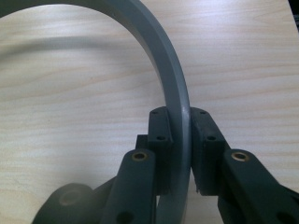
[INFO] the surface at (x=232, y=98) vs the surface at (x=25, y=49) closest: the surface at (x=232, y=98)
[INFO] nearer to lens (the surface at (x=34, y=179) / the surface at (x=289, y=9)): the surface at (x=34, y=179)
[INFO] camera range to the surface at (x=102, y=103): 17 cm
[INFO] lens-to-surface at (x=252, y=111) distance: 15 cm
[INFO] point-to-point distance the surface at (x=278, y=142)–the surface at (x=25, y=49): 24 cm
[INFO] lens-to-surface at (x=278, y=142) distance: 14 cm
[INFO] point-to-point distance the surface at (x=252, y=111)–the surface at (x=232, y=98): 2 cm
